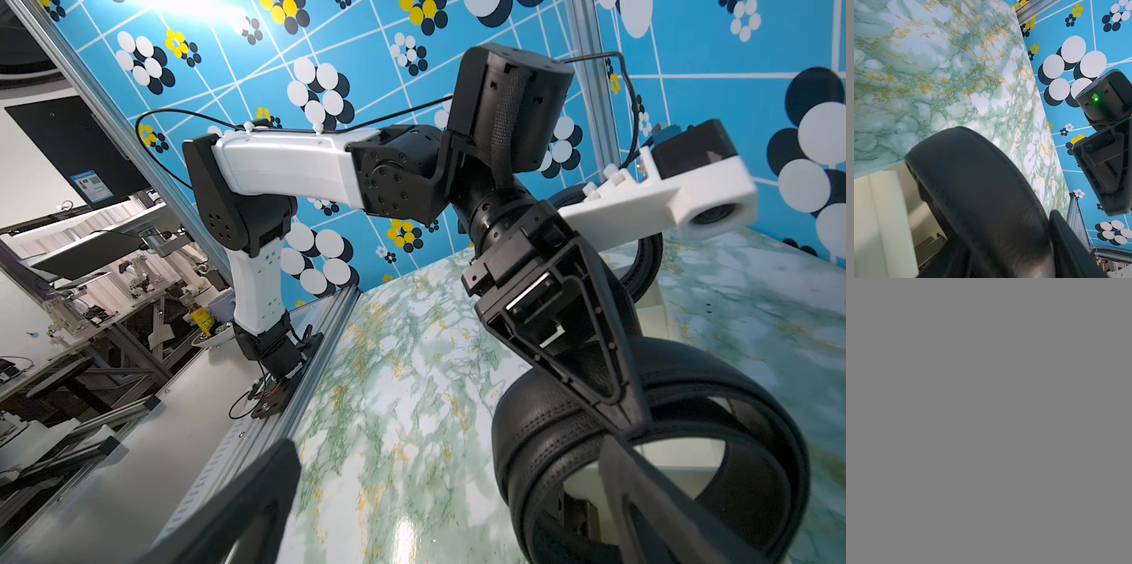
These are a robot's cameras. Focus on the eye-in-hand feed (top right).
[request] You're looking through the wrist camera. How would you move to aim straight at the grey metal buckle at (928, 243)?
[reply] 9.1 cm left, 9.7 cm down
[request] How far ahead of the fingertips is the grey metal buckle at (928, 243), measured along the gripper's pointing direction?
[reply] 4.1 cm
